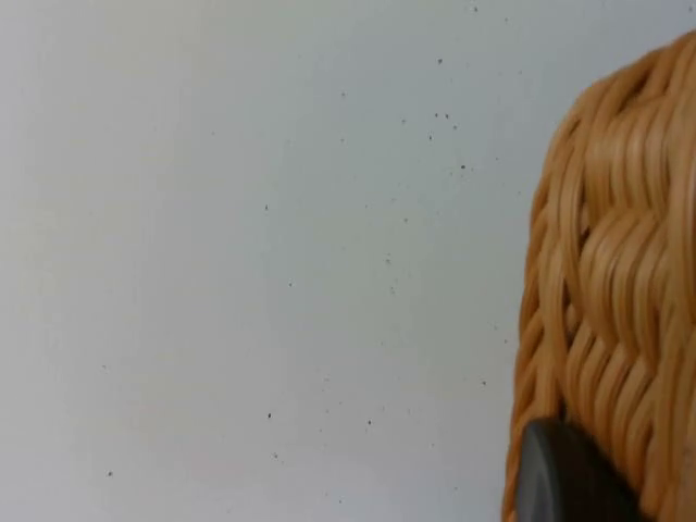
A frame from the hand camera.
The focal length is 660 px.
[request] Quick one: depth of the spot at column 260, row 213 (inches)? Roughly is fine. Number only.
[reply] 9
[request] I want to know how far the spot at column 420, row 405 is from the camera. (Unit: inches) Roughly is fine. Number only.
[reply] 10
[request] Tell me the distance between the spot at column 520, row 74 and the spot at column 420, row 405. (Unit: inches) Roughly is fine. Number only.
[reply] 5
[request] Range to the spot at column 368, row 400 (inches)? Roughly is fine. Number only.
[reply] 10
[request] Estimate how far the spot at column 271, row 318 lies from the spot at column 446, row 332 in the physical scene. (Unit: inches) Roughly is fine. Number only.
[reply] 3
